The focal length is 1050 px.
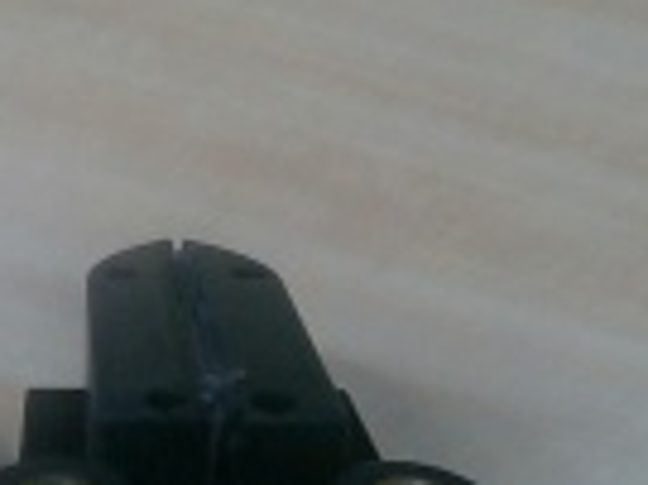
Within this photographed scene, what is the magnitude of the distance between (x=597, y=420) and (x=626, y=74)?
0.058 m

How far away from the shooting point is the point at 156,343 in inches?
3.50

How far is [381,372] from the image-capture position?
0.139 metres

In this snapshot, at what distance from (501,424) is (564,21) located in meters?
0.070

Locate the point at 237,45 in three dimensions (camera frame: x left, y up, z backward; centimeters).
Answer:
(1.4, 3.1, -16.9)

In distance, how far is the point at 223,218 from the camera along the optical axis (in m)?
0.150

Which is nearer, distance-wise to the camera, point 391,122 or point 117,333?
point 117,333

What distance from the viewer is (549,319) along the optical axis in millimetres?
146

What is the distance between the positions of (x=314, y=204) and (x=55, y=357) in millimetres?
43

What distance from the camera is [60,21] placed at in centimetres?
16.9

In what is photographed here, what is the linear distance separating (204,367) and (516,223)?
7.7cm

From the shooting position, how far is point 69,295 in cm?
14.0

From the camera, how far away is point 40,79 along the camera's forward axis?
0.161 metres

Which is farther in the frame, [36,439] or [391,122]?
[391,122]

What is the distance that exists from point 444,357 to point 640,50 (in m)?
0.063

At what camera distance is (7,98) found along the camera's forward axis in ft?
0.521

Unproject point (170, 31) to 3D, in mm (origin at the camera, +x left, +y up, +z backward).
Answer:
(25, 34, -169)

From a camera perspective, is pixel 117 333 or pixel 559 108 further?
pixel 559 108

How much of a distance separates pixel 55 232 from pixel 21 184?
1.0cm

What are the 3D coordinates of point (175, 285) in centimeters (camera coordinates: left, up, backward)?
(1.5, -0.4, -10.3)

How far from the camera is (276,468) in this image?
7.9 centimetres
